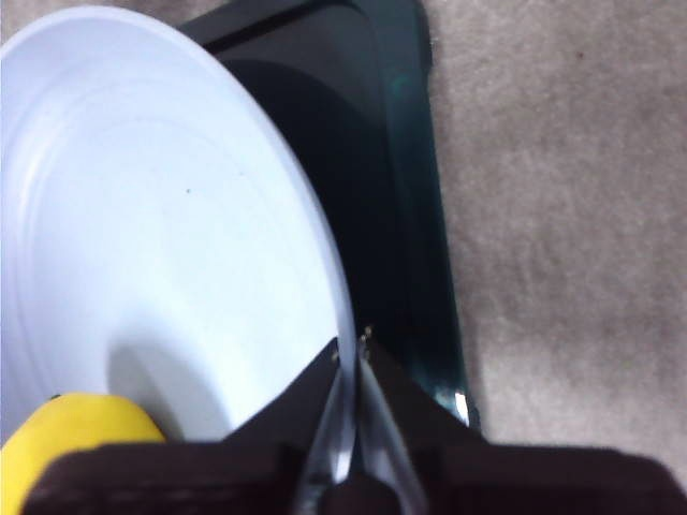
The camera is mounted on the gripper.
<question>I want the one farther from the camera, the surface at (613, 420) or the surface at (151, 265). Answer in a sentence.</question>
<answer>The more distant is the surface at (151, 265).</answer>
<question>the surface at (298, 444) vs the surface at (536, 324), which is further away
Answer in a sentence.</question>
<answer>The surface at (536, 324) is more distant.</answer>
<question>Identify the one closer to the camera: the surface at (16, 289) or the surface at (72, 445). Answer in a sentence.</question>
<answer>The surface at (72, 445) is the nearer one.</answer>
